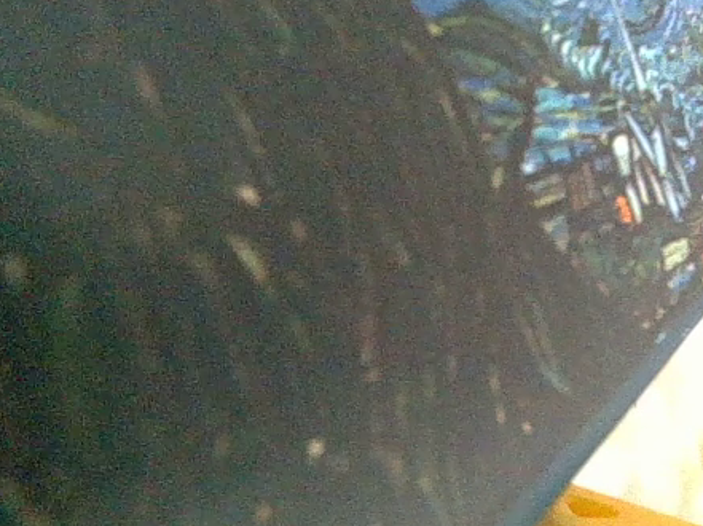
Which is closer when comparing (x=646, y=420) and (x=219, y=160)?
(x=219, y=160)

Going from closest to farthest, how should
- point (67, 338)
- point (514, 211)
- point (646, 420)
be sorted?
point (67, 338) < point (514, 211) < point (646, 420)

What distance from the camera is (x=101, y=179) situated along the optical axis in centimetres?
4.0

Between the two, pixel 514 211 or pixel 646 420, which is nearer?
pixel 514 211

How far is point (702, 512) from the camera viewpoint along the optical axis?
0.230 m

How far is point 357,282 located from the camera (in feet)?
0.165

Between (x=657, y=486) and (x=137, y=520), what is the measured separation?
0.712 feet

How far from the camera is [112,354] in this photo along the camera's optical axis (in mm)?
40

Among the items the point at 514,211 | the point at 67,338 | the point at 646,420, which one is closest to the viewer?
the point at 67,338

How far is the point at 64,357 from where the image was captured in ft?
0.125

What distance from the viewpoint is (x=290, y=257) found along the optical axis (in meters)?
0.047

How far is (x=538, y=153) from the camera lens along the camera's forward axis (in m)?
0.065

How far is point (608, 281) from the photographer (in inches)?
2.67

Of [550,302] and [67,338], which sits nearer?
[67,338]

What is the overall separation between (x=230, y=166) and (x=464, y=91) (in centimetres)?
2.6

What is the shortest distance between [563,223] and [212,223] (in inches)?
1.50

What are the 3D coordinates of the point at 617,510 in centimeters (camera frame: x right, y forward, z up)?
(3.4, 7.6, -3.1)

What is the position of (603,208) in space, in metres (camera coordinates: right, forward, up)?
(0.028, 0.069, 0.006)

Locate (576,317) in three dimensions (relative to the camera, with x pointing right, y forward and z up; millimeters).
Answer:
(23, 64, -6)

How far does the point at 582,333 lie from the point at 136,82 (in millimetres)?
48

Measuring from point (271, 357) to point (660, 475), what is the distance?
214mm

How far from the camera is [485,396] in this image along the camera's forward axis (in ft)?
0.183
